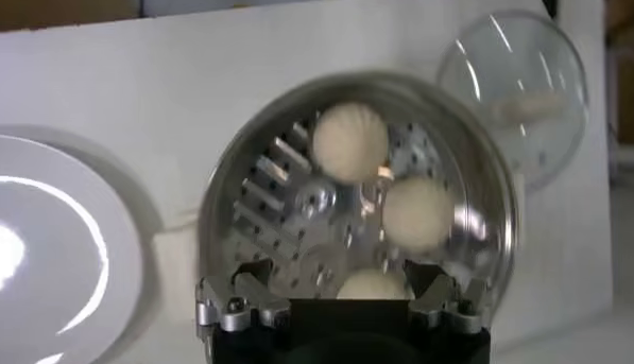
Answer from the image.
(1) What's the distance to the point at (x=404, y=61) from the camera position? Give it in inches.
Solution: 20.2 in or so.
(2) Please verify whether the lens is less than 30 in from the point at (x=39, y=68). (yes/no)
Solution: Yes
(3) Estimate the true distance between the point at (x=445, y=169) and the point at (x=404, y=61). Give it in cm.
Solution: They're about 21.0 cm apart.
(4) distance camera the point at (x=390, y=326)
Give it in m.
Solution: It's 0.150 m away.
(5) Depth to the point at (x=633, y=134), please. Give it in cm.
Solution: About 147.1 cm from the camera.
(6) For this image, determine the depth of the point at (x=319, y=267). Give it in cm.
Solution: About 37.0 cm.
